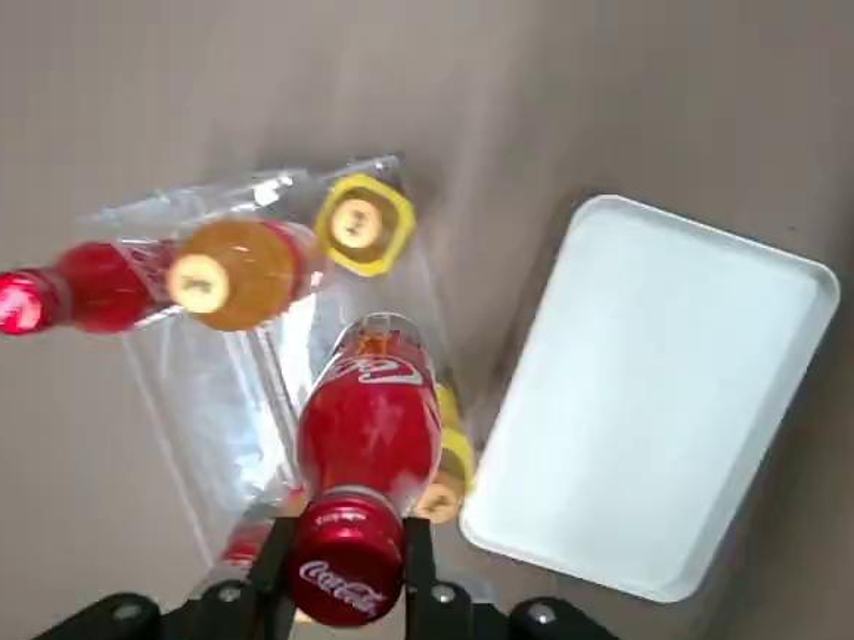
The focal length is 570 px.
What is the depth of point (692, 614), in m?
0.622
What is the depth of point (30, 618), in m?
0.664
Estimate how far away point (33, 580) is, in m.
0.654
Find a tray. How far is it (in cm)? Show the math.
Location: (674, 335)
Edge pixels: (584, 578), (716, 231)
Apparent span = sqrt((716 - 584)**2 + (578 - 231)**2) = 371 px
True span ~ 38.0 cm
Depth = focal length * true span / apparent span = 570 * 38.0 / 371 = 58.4 cm
